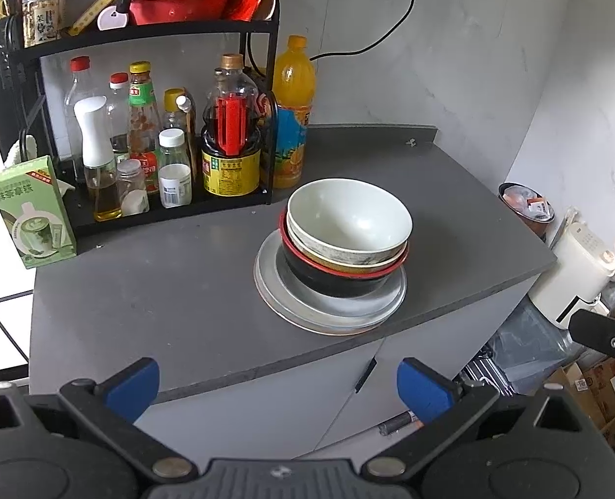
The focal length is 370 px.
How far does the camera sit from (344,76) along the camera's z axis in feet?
2.57

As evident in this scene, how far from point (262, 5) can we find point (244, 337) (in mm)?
470

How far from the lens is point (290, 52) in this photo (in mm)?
548

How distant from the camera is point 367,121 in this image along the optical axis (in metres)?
0.90

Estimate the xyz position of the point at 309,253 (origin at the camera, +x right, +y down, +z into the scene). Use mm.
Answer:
(2, 5, 418)

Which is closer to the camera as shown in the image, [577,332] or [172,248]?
[577,332]

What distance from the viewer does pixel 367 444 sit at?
109.4 centimetres

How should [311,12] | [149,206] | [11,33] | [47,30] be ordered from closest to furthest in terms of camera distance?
[11,33], [47,30], [149,206], [311,12]

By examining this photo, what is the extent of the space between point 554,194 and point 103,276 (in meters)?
1.48

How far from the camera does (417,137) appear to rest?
99.2cm

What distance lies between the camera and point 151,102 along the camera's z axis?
503 millimetres

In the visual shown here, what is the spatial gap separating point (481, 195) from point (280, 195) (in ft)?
1.70

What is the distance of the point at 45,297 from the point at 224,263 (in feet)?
0.92

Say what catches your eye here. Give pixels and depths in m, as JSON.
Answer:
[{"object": "pale white bowl", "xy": [349, 217], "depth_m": 0.520}, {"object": "tall orange juice bottle", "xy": [292, 109], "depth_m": 0.590}, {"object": "painted outer wall", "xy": [341, 254], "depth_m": 0.397}, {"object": "black bottle rack", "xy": [136, 36], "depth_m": 0.400}]

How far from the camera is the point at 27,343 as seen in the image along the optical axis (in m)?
0.88

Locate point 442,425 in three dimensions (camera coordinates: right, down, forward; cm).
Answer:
(3.2, 4.0, 7.3)

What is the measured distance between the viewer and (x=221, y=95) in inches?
20.14

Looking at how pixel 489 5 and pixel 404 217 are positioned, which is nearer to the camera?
pixel 404 217
